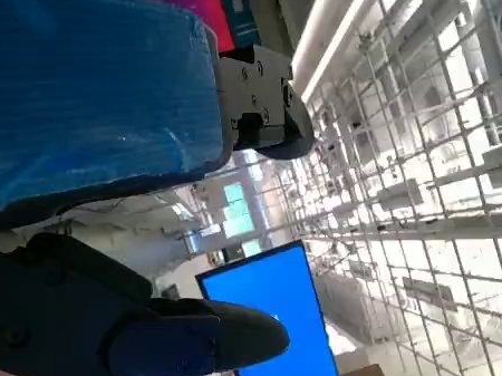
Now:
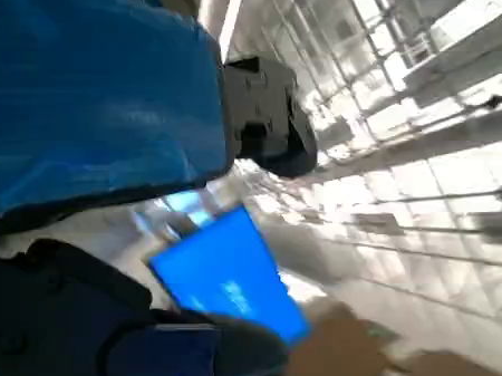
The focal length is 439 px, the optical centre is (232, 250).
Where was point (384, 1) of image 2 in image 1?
[479, 76]
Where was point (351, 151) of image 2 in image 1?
[417, 215]
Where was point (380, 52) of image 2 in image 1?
[466, 125]
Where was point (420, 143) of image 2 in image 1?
[490, 221]
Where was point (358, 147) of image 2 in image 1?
[425, 213]
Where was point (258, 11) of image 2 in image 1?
[350, 63]
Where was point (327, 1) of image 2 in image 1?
[421, 66]
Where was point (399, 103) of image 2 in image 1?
[476, 177]
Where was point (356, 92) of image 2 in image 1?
[433, 158]
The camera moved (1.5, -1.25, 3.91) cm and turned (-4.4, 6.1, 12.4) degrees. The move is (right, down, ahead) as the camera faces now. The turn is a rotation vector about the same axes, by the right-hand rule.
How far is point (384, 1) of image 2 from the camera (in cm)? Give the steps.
Same point in image 1: (479, 76)
Lens distortion: small
Corrected for the turn = (479, 76) rotated by (4.4, -6.1, -12.4) degrees = (384, 1)
Disparity in x = 384 − 384 = 0 px, too small to triangulate
Depth ≈ 303.6 cm
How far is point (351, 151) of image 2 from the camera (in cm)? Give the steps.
Same point in image 1: (417, 215)
Lens distortion: small
Corrected for the turn = (417, 215) rotated by (4.4, -6.1, -12.4) degrees = (351, 150)
Disparity in y = 150 − 151 = -1 px, too small to triangulate
Depth ≈ 440.1 cm
